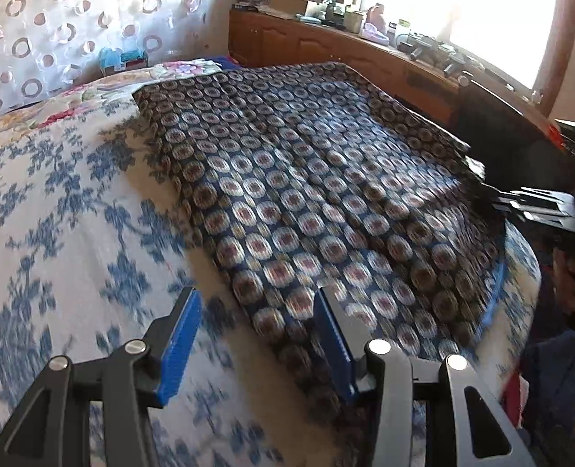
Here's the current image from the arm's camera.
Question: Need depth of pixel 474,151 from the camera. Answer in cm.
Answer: 66.2 cm

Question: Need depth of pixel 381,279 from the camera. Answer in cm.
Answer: 15.4 cm

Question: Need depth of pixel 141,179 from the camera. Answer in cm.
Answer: 19.2 cm

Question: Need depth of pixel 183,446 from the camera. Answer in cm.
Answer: 9.0 cm

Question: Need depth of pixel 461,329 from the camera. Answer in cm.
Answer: 12.7 cm

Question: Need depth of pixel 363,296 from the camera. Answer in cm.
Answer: 14.7 cm

